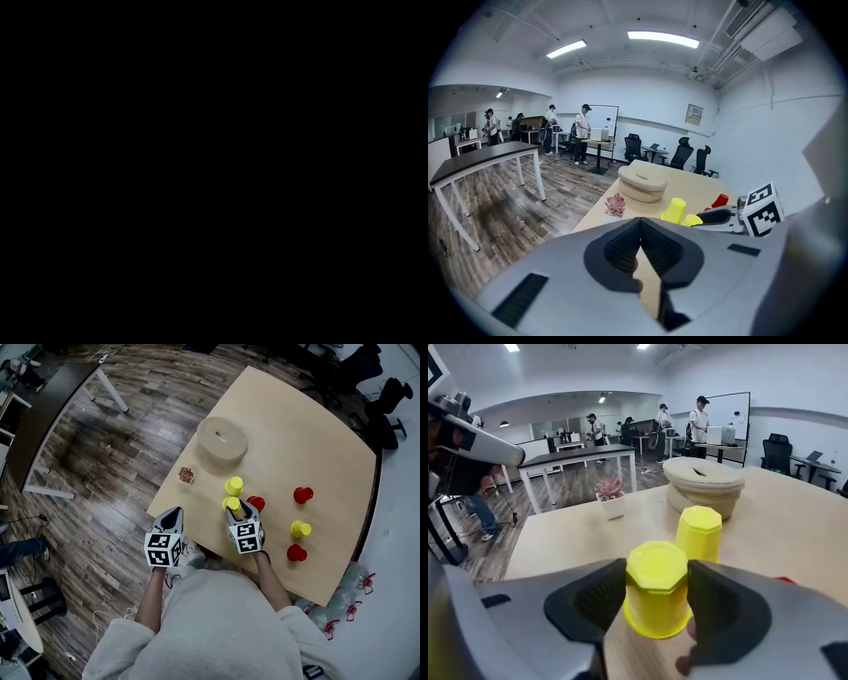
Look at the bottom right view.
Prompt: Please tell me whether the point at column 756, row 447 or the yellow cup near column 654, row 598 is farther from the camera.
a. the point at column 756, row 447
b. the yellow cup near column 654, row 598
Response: a

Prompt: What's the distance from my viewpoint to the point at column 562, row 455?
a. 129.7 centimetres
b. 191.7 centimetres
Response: a

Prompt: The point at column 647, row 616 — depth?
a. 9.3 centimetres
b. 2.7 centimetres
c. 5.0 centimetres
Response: a

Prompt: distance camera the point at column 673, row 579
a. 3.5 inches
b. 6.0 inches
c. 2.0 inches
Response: a

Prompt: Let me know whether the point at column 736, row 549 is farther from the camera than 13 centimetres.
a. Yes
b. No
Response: a

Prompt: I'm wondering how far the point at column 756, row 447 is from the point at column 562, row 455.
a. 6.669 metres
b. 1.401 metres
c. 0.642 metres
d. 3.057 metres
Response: d

